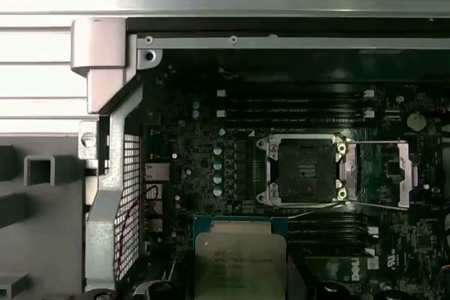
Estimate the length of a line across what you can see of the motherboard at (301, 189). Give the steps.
Real span ≈ 30.3 cm
Endpoints: (144, 181), (442, 197)
Apparent span = √((442 − 144)² + (197 − 181)²) = 298 px
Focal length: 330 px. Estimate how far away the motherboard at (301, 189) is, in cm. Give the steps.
Distance = focal length × real span ÷ apparent span = 330 × 30.3 ÷ 298 = 33.6 cm
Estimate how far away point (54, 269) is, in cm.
34.9
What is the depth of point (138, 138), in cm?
30.0
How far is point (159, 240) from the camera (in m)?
0.323
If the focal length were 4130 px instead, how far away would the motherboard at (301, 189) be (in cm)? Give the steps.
Distance = focal length × real span ÷ apparent span = 4130 × 30.3 ÷ 298 = 419.9 cm
